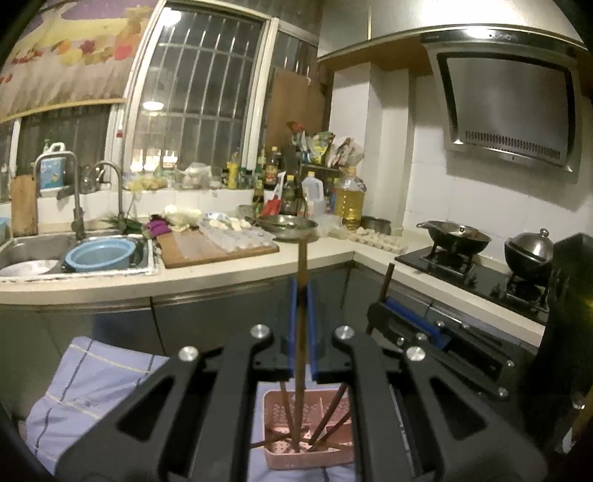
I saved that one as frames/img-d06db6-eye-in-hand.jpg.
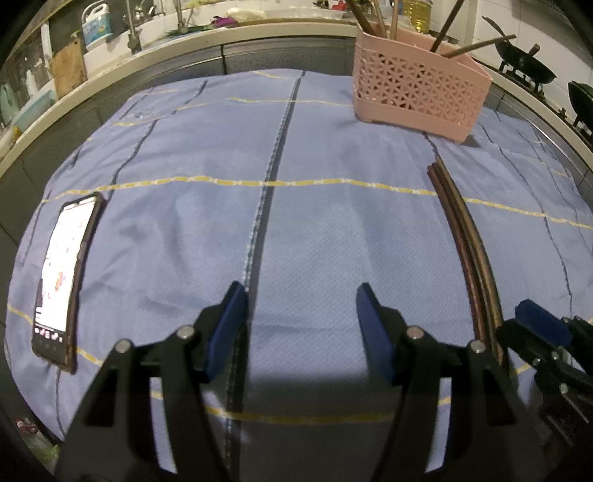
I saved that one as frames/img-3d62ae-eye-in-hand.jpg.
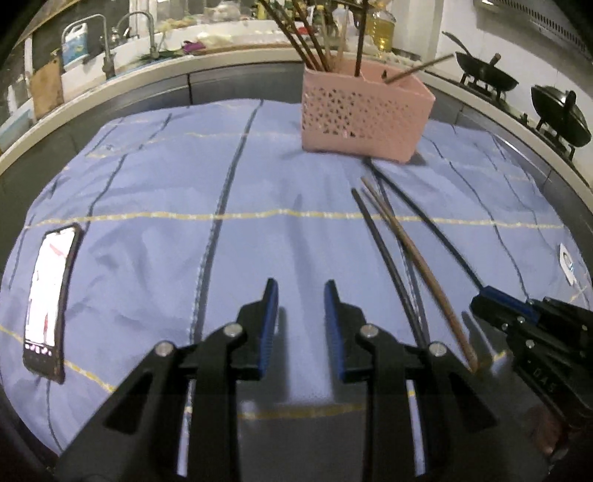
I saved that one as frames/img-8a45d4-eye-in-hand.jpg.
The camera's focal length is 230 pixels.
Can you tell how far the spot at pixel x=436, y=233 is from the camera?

Looks like 20.5 cm.

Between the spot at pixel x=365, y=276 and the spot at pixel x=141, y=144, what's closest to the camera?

Going with the spot at pixel x=365, y=276.

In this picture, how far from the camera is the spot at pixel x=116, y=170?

21.8 cm or so.

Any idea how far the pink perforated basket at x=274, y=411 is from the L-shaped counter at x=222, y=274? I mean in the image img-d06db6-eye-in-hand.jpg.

Around 39.7 cm, point to point.

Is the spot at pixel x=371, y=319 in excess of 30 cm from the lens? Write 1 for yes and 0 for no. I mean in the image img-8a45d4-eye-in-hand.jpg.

0

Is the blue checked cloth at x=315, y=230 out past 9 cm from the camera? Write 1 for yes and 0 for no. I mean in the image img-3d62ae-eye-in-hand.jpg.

1

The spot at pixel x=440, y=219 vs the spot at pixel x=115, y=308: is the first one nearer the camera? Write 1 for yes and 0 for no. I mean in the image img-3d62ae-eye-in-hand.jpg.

0

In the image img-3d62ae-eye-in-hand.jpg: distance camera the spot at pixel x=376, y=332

About 8.6 cm from the camera.

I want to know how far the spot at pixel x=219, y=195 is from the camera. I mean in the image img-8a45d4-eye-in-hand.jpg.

I'd say 20.6 cm.

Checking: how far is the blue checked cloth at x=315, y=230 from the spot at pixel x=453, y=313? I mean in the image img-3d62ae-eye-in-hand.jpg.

I'd say 10.6 cm.

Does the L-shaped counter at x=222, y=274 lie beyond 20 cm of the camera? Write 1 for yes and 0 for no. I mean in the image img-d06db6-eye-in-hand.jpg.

1

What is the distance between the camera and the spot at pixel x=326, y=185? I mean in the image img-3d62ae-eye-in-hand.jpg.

Its depth is about 16.7 cm.

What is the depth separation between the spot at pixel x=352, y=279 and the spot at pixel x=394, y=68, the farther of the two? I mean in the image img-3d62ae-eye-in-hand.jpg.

Around 4.4 cm deeper.

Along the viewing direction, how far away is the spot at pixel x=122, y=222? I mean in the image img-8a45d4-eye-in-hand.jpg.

I'd say 17.3 cm.

